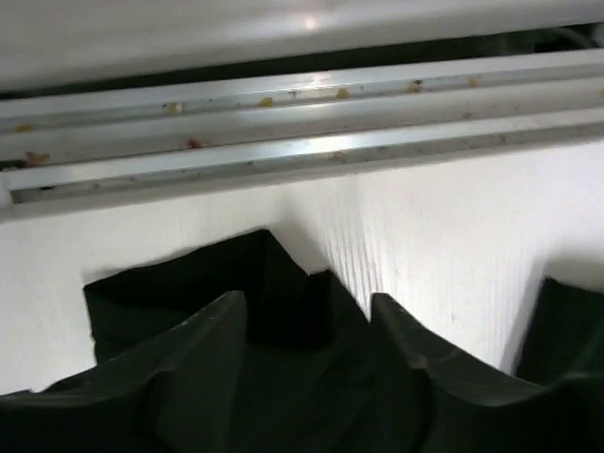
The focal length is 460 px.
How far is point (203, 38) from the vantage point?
0.884 feet

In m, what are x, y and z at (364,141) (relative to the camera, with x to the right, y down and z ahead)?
(0.040, -0.053, 0.287)

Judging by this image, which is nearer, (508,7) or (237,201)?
(237,201)

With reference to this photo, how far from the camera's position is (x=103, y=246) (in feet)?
0.850

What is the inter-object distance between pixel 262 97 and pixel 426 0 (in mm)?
120

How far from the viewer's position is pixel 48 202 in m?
0.268

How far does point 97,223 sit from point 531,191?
0.863 ft

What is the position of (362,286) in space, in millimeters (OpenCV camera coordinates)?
(38, 38, 283)

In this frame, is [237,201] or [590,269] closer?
[237,201]

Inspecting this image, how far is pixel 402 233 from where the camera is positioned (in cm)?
28.0

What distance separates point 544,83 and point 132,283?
0.305 m

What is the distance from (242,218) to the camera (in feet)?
0.873

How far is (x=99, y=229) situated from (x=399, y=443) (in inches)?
8.46

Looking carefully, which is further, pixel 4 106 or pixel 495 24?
pixel 495 24

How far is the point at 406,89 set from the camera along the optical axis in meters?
0.314

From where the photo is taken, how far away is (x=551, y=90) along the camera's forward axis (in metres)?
0.316

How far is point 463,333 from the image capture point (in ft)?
0.978

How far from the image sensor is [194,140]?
29.5cm

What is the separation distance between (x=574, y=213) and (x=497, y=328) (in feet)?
0.303

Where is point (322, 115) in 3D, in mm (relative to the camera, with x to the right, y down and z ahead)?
(14, -74, 307)

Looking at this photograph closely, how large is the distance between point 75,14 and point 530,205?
0.930 feet
